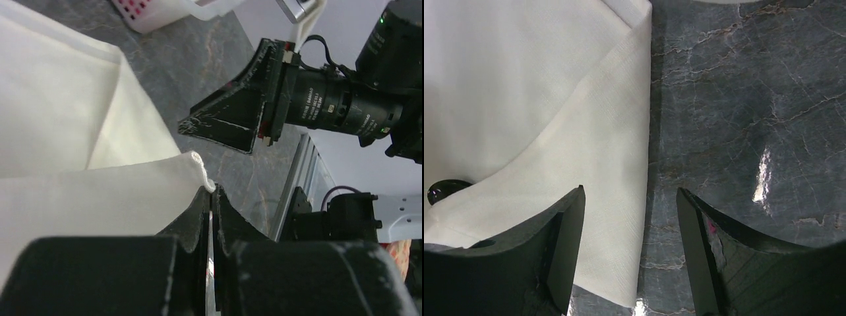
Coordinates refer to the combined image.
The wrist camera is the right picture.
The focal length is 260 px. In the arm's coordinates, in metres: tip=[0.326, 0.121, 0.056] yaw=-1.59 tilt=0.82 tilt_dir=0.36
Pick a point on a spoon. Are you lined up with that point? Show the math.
Spoon: at (440, 191)
Going straight down, the gripper lands at: (648, 182)
Gap right in the picture ≈ -0.205 m
Gap up in the picture ≈ -0.021 m
Picture right, in the arm's axes = (cos(yaw), sin(yaw)) = (cos(-1.59), sin(-1.59)) = (-0.019, -1.000)
Picture up, in the arm's axes = (-sin(yaw), cos(yaw)) = (1.000, -0.019)
Move = gap right * picture right + gap up * picture up = -0.205 * (-0.019, -1.000) + (-0.021) * (1.000, -0.019) = (-0.017, 0.205) m
New position = tip + move = (0.326, 0.121) + (-0.017, 0.205) = (0.309, 0.326) m
Length of the move = sqrt((-0.017)^2 + 0.205^2) = 0.206 m
Lined up (within 0.02 m)? 0.206 >= 0.02, so no
